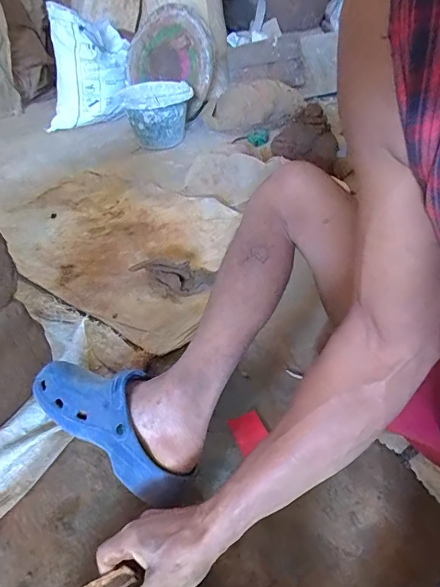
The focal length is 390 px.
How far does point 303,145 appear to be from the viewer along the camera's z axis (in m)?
1.026

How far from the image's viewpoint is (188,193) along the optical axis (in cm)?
106.2

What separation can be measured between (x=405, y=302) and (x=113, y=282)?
0.648 meters

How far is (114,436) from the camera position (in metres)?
0.478

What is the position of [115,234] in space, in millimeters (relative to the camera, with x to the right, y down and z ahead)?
(-258, -145, 964)

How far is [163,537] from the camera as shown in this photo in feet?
1.230

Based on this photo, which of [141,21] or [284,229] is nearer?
[284,229]

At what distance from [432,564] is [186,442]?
0.307 meters

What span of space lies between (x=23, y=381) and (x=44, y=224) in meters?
0.541

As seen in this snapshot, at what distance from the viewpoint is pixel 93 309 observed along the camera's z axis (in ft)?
2.521

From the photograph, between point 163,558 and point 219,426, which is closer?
point 163,558

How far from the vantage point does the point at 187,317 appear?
0.743 m

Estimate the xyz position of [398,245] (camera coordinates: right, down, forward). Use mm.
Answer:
(135, -36, 295)

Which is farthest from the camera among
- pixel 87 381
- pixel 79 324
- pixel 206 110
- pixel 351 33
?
pixel 206 110

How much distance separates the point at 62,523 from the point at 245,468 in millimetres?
279

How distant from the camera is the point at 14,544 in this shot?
0.476 metres

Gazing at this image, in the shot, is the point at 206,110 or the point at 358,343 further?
the point at 206,110

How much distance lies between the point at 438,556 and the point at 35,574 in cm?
46.2

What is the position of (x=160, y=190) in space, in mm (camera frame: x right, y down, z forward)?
(-166, -287, 1091)

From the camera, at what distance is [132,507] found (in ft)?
1.660

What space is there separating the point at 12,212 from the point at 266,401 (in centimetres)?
84.3

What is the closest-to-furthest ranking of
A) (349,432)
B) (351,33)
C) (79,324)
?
(351,33) → (349,432) → (79,324)

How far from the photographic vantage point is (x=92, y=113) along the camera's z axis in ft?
4.886
